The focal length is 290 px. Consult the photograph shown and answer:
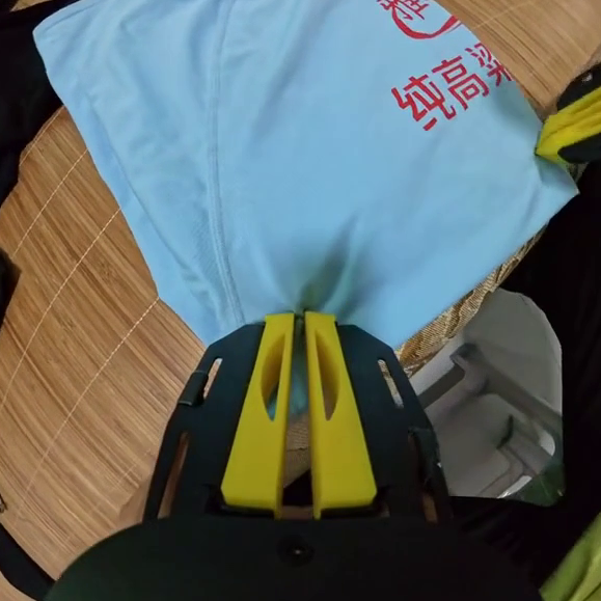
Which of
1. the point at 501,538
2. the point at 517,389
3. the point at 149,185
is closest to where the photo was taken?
the point at 149,185

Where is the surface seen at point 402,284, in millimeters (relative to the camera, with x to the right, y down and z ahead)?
(66, -11, 183)

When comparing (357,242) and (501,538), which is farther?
(501,538)

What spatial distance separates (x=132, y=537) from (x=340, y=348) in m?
0.09

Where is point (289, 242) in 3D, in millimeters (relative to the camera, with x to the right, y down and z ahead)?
(-7, -36, 181)

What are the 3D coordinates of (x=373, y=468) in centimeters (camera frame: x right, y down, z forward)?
(1.8, 4.2, 6.4)

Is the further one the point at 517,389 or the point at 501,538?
the point at 517,389

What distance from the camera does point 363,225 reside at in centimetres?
17.9

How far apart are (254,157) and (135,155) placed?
0.283ft

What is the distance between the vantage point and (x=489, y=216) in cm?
18.0

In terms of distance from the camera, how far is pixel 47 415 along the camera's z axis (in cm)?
18.9

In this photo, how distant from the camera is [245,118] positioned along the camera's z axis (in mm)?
166

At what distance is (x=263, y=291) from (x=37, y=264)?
0.20m

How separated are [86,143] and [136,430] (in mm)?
228

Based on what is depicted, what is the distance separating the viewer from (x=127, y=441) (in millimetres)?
191

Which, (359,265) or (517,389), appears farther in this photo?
(517,389)

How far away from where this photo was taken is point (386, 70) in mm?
164

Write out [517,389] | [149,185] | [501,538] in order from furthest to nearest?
[517,389] → [501,538] → [149,185]

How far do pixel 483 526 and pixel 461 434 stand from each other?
60.1 centimetres

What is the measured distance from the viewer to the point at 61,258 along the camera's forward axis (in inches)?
7.43

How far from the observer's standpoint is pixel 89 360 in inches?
7.47

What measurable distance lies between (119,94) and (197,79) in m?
0.06

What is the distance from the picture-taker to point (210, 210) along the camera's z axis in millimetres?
173
